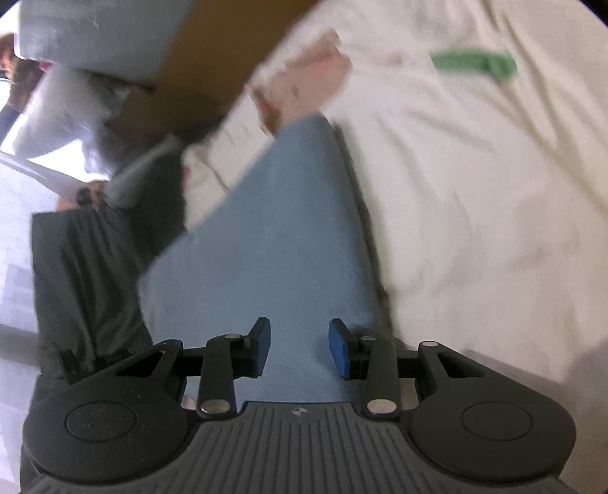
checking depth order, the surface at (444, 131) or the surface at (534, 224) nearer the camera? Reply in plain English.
The surface at (534, 224), I think.
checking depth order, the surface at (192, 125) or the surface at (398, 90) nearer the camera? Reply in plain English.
The surface at (398, 90), I think.
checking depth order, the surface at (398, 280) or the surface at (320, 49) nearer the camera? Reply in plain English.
The surface at (398, 280), I think.
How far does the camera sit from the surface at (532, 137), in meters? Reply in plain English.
0.099 metres.
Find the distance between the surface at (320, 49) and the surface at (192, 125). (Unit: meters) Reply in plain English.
Just about 0.547 metres.
